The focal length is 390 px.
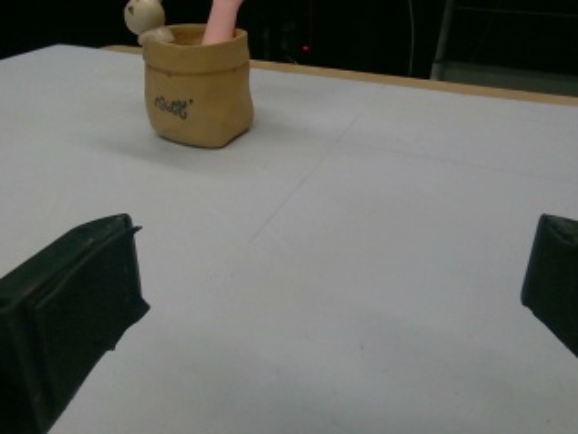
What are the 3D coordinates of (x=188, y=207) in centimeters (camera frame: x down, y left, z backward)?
(-0.6, 6.1, -24.2)

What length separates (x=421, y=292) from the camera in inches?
7.00

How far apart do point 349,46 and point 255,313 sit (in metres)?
1.690

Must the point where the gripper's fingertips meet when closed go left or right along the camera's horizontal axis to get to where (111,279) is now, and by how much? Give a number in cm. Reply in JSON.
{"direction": "left", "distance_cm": 4.6}

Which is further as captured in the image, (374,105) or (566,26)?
(566,26)

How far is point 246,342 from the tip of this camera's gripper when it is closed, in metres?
0.070

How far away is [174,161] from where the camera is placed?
11.34 inches

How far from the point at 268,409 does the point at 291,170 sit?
0.553ft

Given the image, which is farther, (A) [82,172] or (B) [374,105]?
(B) [374,105]

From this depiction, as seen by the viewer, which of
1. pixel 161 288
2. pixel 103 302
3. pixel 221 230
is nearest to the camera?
pixel 103 302

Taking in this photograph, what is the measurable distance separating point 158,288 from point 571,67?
5.516 ft

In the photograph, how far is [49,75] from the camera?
0.473 metres

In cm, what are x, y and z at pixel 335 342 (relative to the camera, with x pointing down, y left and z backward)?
(5.1, -1.9, -15.8)

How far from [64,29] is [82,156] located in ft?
4.271

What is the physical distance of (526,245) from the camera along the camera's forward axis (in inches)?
7.89

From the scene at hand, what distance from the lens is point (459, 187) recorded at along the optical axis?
0.811 ft

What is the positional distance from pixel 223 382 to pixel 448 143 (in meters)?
0.242

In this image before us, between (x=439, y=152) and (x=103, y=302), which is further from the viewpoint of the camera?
(x=439, y=152)

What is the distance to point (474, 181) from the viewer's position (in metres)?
0.252

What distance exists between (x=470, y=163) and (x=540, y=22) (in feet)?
4.732

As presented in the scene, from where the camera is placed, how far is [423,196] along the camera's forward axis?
0.788 feet

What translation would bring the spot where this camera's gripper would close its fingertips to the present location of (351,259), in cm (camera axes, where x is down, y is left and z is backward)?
(1.3, -2.0, -8.6)

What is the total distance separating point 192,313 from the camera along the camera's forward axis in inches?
6.84

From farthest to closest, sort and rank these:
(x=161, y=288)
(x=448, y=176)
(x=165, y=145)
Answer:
(x=165, y=145)
(x=448, y=176)
(x=161, y=288)

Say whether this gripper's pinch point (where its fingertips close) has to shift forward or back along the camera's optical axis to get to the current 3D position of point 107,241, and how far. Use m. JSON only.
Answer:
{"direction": "back", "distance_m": 0.037}

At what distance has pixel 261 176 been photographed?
26.8 centimetres

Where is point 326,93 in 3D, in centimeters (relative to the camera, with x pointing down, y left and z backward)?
(-12.7, -3.8, -40.1)
